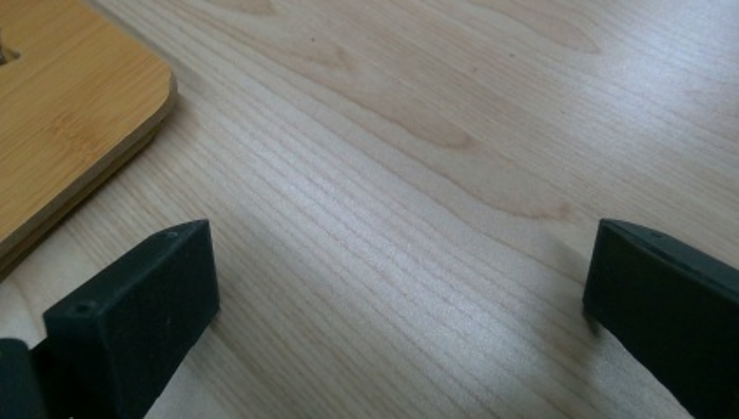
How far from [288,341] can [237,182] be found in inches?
1.82

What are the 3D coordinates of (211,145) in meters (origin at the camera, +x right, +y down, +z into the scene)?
(-0.047, -0.019, 0.112)

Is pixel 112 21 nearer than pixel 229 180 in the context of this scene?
No

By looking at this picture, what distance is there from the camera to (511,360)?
9.0cm

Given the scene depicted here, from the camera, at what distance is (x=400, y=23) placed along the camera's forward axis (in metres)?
0.130

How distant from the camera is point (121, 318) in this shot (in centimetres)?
5.7

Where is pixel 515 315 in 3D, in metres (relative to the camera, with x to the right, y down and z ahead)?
(0.036, 0.026, 0.094)

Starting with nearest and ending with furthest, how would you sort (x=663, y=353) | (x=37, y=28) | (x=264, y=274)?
(x=663, y=353) < (x=264, y=274) < (x=37, y=28)

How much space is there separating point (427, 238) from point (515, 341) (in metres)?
0.033

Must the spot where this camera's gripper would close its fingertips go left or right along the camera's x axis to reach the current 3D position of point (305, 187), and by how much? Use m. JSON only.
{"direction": "left", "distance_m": 0.027}

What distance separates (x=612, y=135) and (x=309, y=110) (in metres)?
0.092

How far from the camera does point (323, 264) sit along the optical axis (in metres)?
0.099

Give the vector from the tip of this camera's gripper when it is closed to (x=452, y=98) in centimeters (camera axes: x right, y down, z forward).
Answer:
(1.7, -4.1, 0.5)

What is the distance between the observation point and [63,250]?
0.101 meters

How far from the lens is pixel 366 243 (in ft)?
0.331

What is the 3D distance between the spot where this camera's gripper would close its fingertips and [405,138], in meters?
0.027

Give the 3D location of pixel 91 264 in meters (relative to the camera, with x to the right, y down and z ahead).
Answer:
(-0.073, 0.015, 0.099)

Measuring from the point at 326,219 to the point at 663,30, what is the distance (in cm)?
13.1

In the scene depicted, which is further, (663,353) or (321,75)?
(321,75)

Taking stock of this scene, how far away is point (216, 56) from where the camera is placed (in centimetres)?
12.5

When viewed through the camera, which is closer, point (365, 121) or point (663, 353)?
point (663, 353)

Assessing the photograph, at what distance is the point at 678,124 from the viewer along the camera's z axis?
0.114m

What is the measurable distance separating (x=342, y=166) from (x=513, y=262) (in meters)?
0.053

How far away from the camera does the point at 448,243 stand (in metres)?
0.101

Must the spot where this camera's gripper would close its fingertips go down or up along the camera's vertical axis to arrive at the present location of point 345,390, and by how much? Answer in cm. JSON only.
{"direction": "down", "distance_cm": 3.6}

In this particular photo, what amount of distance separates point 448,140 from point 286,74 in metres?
0.056

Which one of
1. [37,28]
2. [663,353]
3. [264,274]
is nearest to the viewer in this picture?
[663,353]
